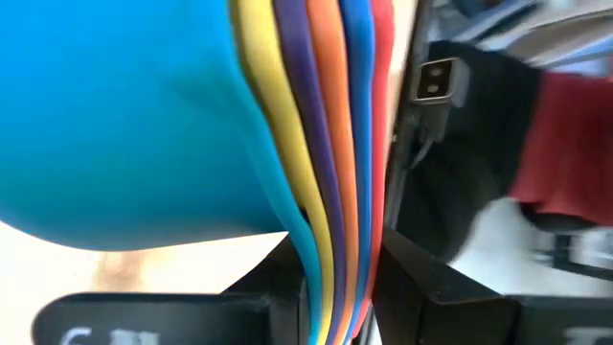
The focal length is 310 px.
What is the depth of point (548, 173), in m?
0.606
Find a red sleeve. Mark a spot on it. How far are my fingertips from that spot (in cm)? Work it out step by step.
Where the fingertips would meet: pixel (338, 230), depth ≈ 11.0 cm
Red sleeve: pixel (562, 183), depth ≈ 59.7 cm
Ahead = object depth - fingertip depth = 59.7 - 11.0 = 48.7 cm
Right of the fingertips ≈ 48.3 cm
Down from the fingertips ≈ -0.5 cm
Total distance = √(ahead² + right² + down²) = √(48.7² + 48.3² + (-0.5)²) = 68.6 cm
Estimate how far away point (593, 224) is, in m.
0.588
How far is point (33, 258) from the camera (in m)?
0.159
